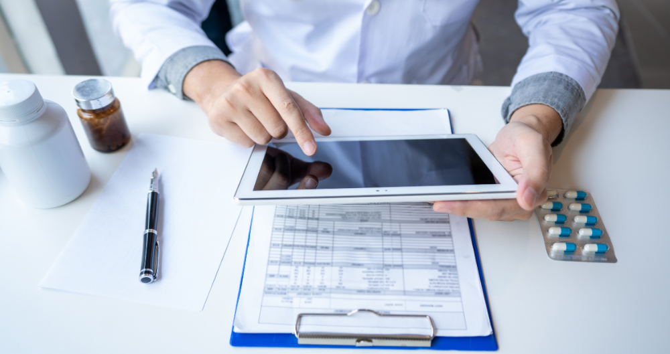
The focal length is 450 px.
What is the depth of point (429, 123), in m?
0.54
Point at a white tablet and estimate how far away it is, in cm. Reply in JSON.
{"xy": [375, 172], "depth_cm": 42.0}
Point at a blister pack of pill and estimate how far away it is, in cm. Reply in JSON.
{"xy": [574, 228], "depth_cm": 43.8}
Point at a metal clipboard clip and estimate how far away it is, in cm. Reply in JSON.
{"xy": [364, 336], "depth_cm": 35.8}
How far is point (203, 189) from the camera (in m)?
0.47
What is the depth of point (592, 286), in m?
0.40
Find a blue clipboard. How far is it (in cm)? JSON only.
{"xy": [435, 345], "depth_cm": 36.0}
